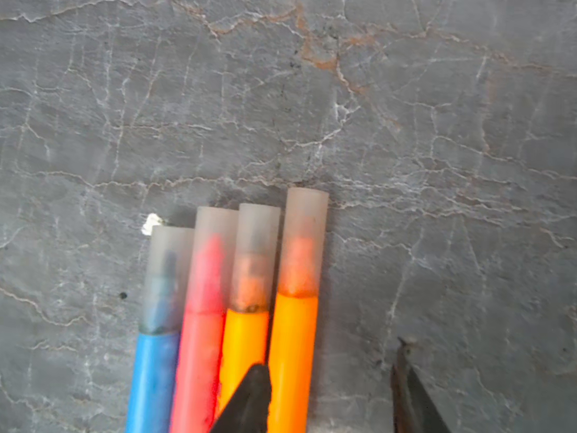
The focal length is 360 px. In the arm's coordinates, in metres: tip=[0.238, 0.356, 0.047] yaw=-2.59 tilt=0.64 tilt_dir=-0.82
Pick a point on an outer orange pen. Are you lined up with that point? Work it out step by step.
Outer orange pen: at (289, 398)
Where the gripper would land if lowered straight down: (337, 346)
Offset right in the image ≈ -0.015 m
Offset up in the image ≈ -0.013 m
Image right, in the arm's axes = (cos(yaw), sin(yaw)) = (cos(-2.59), sin(-2.59)) = (-0.852, -0.524)
Image up, in the arm's axes = (-sin(yaw), cos(yaw)) = (0.524, -0.852)
Move = offset right * image right + offset up * image up = -0.015 * (-0.852, -0.524) + (-0.013) * (0.524, -0.852) = (0.006, 0.019) m
Goal = tip + move = (0.238, 0.356) + (0.006, 0.019) = (0.244, 0.375) m
Distance to move = sqrt(0.006^2 + 0.019^2) = 0.01992 m
Lined up (within 0.02 m)? 0.01992 < 0.02, so yes
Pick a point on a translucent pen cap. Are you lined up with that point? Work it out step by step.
Translucent pen cap: at (303, 240)
Where the gripper would land if lowered straight down: (337, 346)
Offset right in the image ≈ -0.010 m
Offset up in the image ≈ 0.035 m
Image right, in the arm's axes = (cos(yaw), sin(yaw)) = (cos(-2.59), sin(-2.59)) = (-0.852, -0.524)
Image up, in the arm's axes = (-sin(yaw), cos(yaw)) = (0.524, -0.852)
Move = offset right * image right + offset up * image up = -0.010 * (-0.852, -0.524) + 0.035 * (0.524, -0.852) = (0.027, -0.025) m
Goal = tip + move = (0.238, 0.356) + (0.027, -0.025) = (0.265, 0.331) m
Distance to move = sqrt(0.027^2 + (-0.025)^2) = 0.037 m
Lined up (within 0.02 m)? 0.037 >= 0.02, so no
